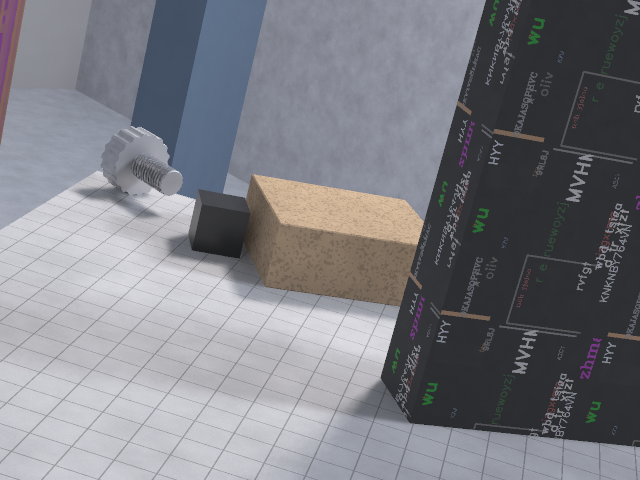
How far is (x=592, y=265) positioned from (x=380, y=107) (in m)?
3.11

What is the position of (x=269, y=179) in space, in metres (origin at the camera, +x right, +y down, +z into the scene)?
(-0.036, -0.043, 0.957)

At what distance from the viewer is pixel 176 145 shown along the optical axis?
2062 mm

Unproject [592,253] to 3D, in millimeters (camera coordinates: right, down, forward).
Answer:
(146, 7, 725)

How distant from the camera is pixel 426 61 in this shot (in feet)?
12.11

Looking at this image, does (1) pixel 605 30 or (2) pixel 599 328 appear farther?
(2) pixel 599 328

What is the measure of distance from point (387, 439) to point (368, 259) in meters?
0.20

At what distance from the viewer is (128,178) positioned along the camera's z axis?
0.99m

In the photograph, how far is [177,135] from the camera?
2054 millimetres

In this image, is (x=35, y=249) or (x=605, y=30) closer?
(x=605, y=30)

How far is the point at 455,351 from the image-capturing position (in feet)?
2.38

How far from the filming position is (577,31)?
67.6 cm

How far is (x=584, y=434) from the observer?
0.77 metres

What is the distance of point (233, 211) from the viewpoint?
2.981 feet

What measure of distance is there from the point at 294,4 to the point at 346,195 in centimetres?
313.9

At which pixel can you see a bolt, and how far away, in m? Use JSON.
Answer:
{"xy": [139, 163], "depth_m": 0.979}

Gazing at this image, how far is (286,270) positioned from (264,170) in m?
3.29

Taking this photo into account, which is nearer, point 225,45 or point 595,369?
point 595,369
